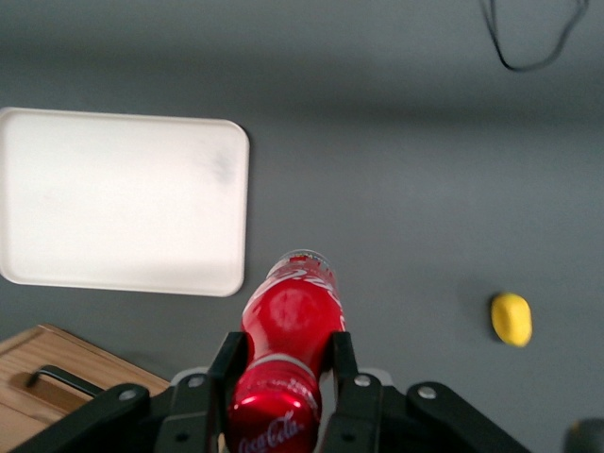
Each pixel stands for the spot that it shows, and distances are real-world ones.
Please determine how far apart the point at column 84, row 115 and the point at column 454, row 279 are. They're about 61.9 cm apart.
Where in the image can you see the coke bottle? column 288, row 326
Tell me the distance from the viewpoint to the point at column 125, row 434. I'd estimate 9.5 cm.
